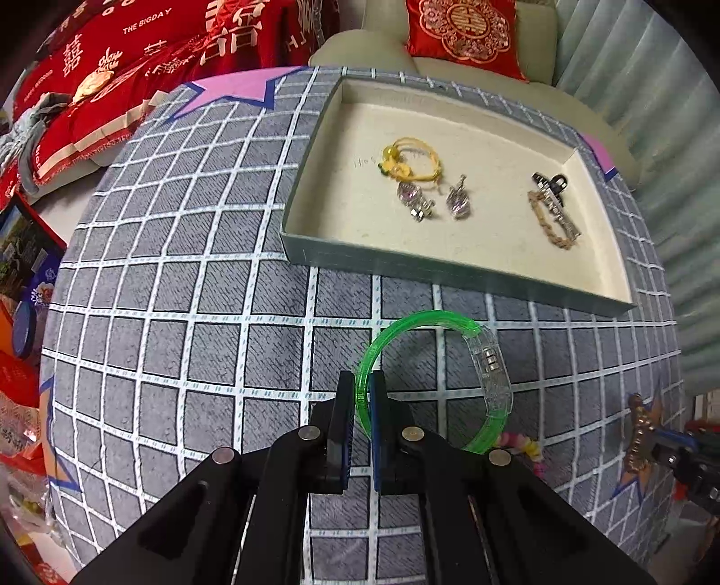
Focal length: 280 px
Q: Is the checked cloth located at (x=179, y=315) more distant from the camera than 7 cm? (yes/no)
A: yes
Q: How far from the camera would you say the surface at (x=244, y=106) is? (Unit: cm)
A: about 23 cm
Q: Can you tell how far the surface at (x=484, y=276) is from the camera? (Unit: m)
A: about 0.15 m
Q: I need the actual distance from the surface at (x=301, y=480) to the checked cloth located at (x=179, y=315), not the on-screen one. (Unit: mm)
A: about 144 mm
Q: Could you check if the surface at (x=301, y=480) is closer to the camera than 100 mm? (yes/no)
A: yes
